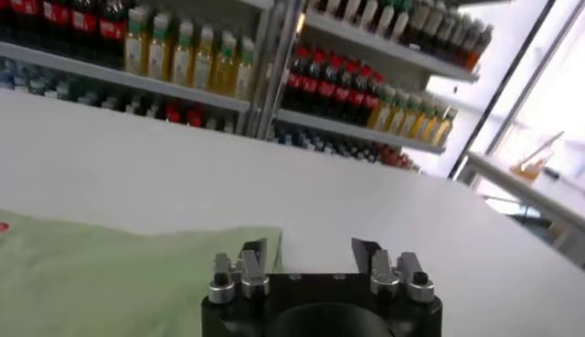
the depth at point (29, 290) in centimeters?
roughly 23.6 cm
Point (75, 67) — depth in centimeters?
roughly 91.9 cm
Now find how far point (184, 162) is from point (75, 67). Answer in centimeters.
roughly 73.3 cm
In this picture, how far from the camera is point (365, 175) in centimeters?
roughly 68.0 cm
Depth to point (204, 48), please. Answer in centimeters.
roughly 102.1 cm
